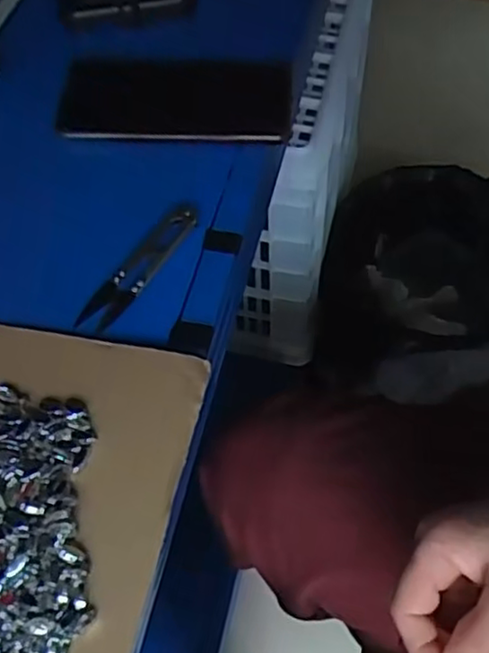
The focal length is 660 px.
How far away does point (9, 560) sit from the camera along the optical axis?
319 millimetres

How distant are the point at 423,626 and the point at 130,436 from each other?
0.172 m

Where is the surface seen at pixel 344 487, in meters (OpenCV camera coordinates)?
(0.067, 0.107, 0.438)

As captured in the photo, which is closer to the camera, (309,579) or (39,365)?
(39,365)

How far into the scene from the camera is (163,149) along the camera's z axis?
46.8 cm

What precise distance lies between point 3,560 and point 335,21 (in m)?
0.647

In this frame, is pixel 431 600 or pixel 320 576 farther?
pixel 320 576

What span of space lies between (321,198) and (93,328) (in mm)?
390

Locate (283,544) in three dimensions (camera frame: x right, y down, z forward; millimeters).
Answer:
(28, 154, 469)

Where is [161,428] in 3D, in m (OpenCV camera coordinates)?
(-0.043, 0.054, 0.357)

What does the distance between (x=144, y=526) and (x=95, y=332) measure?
122mm

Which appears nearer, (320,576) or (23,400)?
(23,400)

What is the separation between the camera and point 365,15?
839 millimetres

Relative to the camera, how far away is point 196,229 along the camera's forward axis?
430 millimetres

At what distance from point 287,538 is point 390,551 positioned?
0.079 metres

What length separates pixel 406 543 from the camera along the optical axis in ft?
1.355

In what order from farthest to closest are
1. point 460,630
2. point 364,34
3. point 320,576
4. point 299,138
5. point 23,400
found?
point 364,34 > point 299,138 > point 320,576 > point 23,400 > point 460,630

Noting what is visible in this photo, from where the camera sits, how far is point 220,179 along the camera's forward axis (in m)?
0.462

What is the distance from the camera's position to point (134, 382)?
37.2 cm

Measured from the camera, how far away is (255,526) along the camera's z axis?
480 millimetres

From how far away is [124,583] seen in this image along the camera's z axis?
12.61 inches

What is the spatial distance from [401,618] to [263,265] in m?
0.533

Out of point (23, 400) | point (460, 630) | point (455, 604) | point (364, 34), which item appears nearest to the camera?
point (460, 630)
